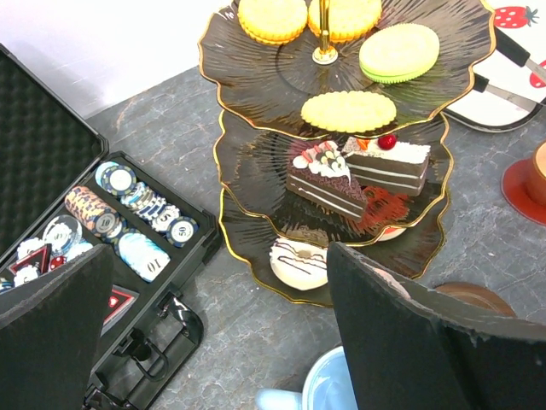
What's the depth to the white donut at x=298, y=263? Use metres.
About 0.377 m
Need to know: does aligning with the white donut at x=298, y=263 require a leftward move of the jaws?
No
